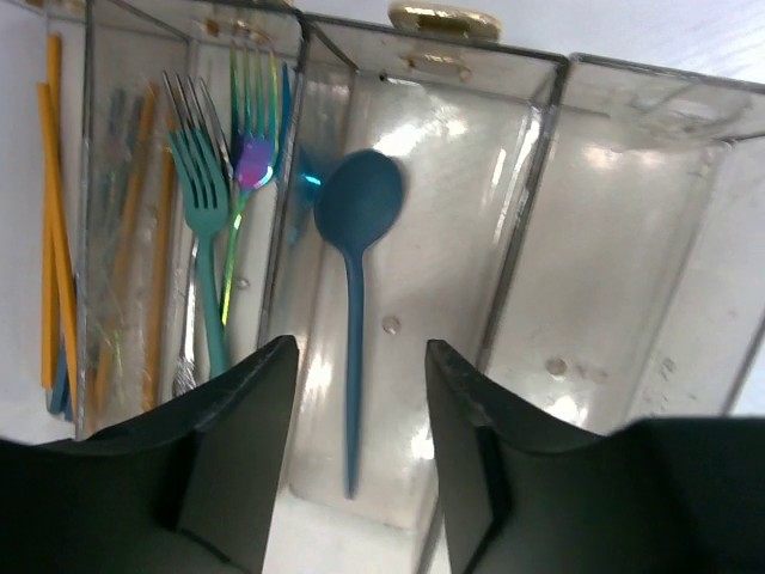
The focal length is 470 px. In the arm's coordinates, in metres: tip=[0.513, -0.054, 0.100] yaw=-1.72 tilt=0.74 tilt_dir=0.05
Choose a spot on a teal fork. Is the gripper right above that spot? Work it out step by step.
Teal fork: pixel (203, 203)
Where the gripper would land: (393, 306)
Offset right in the picture ≈ -0.091 m
Offset up in the picture ≈ 0.047 m
Picture right, in the arm's axes = (cos(yaw), sin(yaw)) = (cos(-1.72), sin(-1.72)) = (-0.149, -0.989)
Picture up, in the arm's axes = (-sin(yaw), cos(yaw)) = (0.989, -0.149)
Move = offset right × picture right + offset up × picture up = -0.091 × (-0.149, -0.989) + 0.047 × (0.989, -0.149) = (0.060, 0.083) m
Goal = tip + move = (0.513, -0.054) + (0.060, 0.083) = (0.573, 0.029) m
Length of the move = √(0.060² + 0.083²) = 0.102 m
Lined up (within 0.02 m)? 0.102 ≥ 0.02, so no
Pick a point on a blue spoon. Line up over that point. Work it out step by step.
Blue spoon: pixel (355, 239)
Where the gripper would land: (393, 306)
Offset right in the picture ≈ -0.016 m
Offset up in the picture ≈ 0.031 m
Picture right, in the arm's axes = (cos(yaw), sin(yaw)) = (cos(-1.72), sin(-1.72)) = (-0.149, -0.989)
Picture up, in the arm's axes = (-sin(yaw), cos(yaw)) = (0.989, -0.149)
Move = offset right × picture right + offset up × picture up = -0.016 × (-0.149, -0.989) + 0.031 × (0.989, -0.149) = (0.033, 0.011) m
Goal = tip + move = (0.513, -0.054) + (0.033, 0.011) = (0.546, -0.043) m
Length of the move = √(0.033² + 0.011²) = 0.035 m
Already lined up (within 0.02 m)? 0.035 ≥ 0.02, so no
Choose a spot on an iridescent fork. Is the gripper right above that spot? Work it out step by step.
Iridescent fork: pixel (254, 156)
Where the gripper would land: (393, 306)
Offset right in the picture ≈ -0.064 m
Offset up in the picture ≈ 0.069 m
Picture right, in the arm's axes = (cos(yaw), sin(yaw)) = (cos(-1.72), sin(-1.72)) = (-0.149, -0.989)
Picture up, in the arm's axes = (-sin(yaw), cos(yaw)) = (0.989, -0.149)
Move = offset right × picture right + offset up × picture up = -0.064 × (-0.149, -0.989) + 0.069 × (0.989, -0.149) = (0.078, 0.053) m
Goal = tip + move = (0.513, -0.054) + (0.078, 0.053) = (0.591, -0.001) m
Length of the move = √(0.078² + 0.053²) = 0.094 m
Lined up (within 0.02 m)? 0.094 ≥ 0.02, so no
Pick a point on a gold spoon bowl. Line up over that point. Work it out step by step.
Gold spoon bowl: pixel (442, 18)
Where the gripper would land: (393, 306)
Offset right in the picture ≈ 0.022 m
Offset up in the picture ≈ 0.107 m
Picture right, in the arm's axes = (cos(yaw), sin(yaw)) = (cos(-1.72), sin(-1.72)) = (-0.149, -0.989)
Picture up, in the arm's axes = (-sin(yaw), cos(yaw)) = (0.989, -0.149)
Move = offset right × picture right + offset up × picture up = 0.022 × (-0.149, -0.989) + 0.107 × (0.989, -0.149) = (0.103, -0.038) m
Goal = tip + move = (0.513, -0.054) + (0.103, -0.038) = (0.616, -0.092) m
Length of the move = √(0.103² + (-0.038)²) = 0.110 m
Already lined up (within 0.02 m)? 0.110 ≥ 0.02, so no
